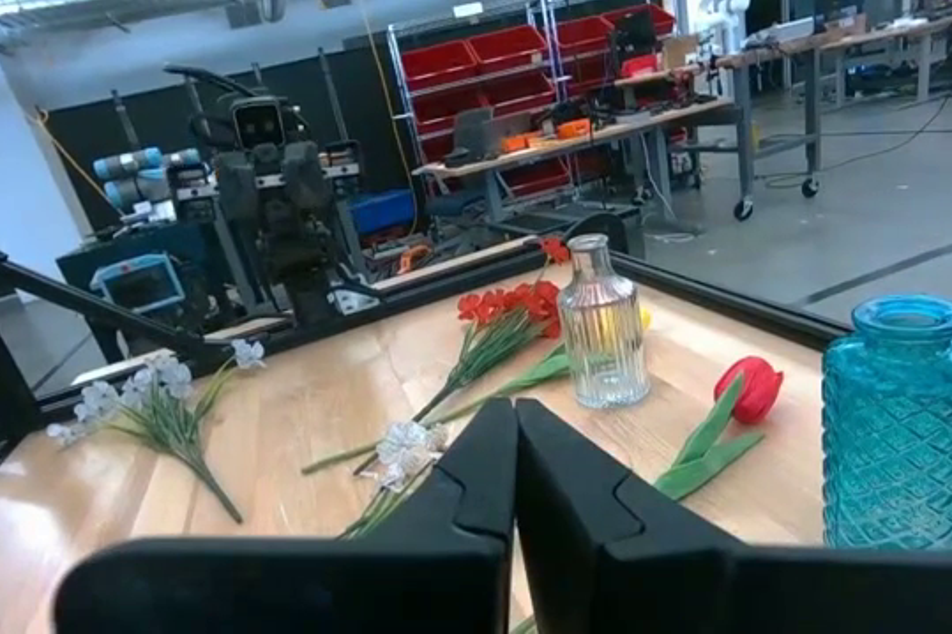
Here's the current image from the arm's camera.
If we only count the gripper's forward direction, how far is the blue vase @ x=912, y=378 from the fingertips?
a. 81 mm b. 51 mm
a.

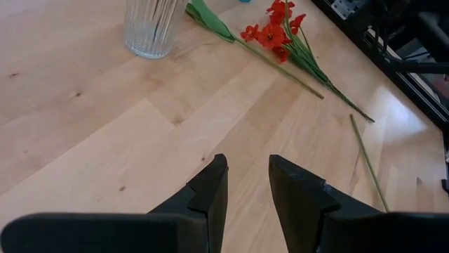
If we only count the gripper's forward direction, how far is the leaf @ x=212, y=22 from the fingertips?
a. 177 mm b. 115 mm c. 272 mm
c.

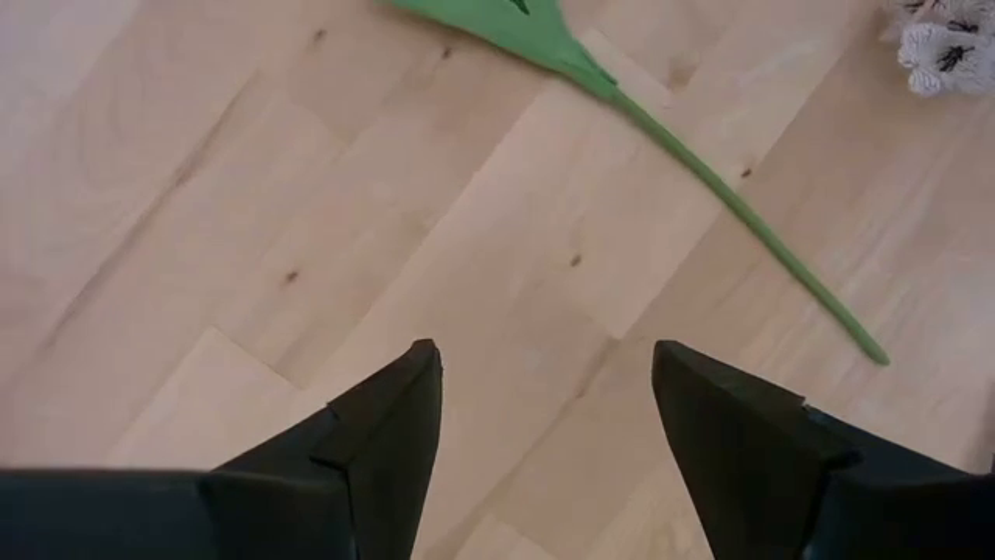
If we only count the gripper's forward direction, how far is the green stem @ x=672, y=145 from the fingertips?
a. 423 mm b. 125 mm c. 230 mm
b.

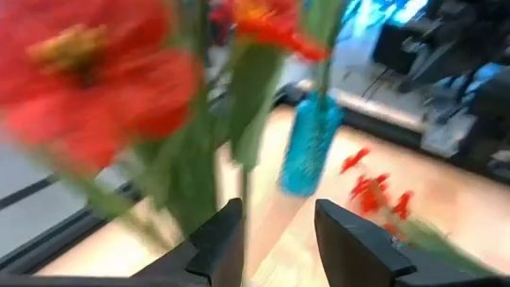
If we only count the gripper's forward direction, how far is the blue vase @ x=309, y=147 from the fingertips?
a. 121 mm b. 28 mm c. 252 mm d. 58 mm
c.

